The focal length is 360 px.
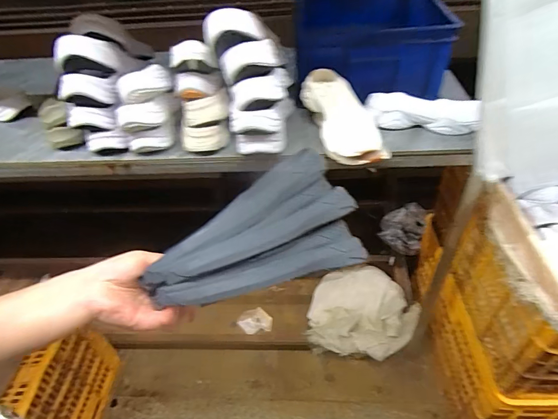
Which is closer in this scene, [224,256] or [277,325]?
[224,256]

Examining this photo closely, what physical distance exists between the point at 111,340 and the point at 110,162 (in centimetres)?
87.9

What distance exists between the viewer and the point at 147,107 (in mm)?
727

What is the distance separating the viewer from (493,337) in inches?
37.19

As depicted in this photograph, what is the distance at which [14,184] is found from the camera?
178.5cm

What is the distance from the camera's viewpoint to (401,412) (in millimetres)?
1233

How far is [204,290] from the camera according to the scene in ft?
1.160

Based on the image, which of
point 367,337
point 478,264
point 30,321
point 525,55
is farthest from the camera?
point 367,337

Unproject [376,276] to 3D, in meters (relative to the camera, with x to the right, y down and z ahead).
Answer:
(0.409, 0.280, 1.526)

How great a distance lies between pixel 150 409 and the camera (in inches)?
51.37

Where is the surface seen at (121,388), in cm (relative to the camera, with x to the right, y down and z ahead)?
(-58.2, 66.2, 135.1)

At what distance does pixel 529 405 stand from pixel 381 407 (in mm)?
493

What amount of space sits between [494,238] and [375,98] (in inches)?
16.35

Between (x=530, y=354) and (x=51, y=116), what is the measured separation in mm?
1175

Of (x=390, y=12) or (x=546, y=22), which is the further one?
(x=390, y=12)

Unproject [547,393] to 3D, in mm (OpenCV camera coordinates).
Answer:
(637, 436, 864)

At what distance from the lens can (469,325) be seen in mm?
1083

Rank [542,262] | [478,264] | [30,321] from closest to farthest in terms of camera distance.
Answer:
1. [30,321]
2. [542,262]
3. [478,264]

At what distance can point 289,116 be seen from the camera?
0.888m

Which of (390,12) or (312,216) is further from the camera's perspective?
(390,12)

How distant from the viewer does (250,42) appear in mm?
629

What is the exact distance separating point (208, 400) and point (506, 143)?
1.237m

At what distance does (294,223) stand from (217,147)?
0.403 meters
